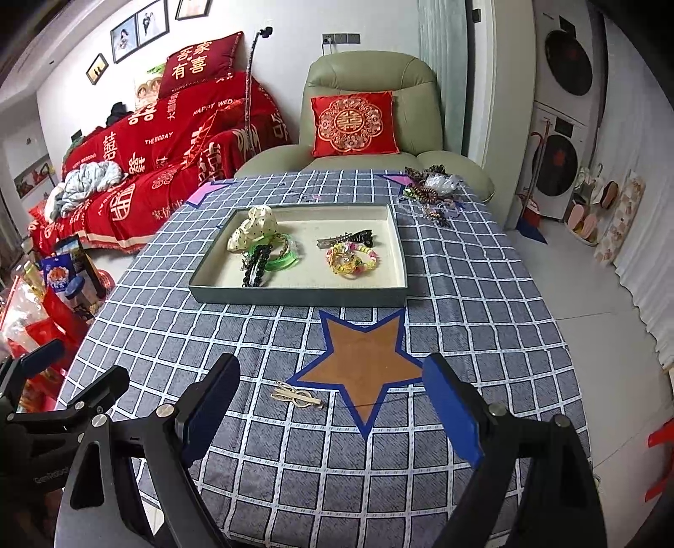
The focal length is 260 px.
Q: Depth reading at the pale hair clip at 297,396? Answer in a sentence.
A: The camera sees the pale hair clip at 297,396 at a depth of 243 millimeters.
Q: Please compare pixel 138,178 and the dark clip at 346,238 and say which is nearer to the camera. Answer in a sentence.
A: Between pixel 138,178 and the dark clip at 346,238, the one that comes first in depth is the dark clip at 346,238.
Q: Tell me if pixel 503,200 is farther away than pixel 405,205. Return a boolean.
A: True
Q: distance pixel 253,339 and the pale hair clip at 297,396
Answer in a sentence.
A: A straight line from pixel 253,339 to the pale hair clip at 297,396 would be 91 millimeters long.
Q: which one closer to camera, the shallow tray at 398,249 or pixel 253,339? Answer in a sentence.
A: For the shallow tray at 398,249 versus pixel 253,339, closer to the camera is pixel 253,339.
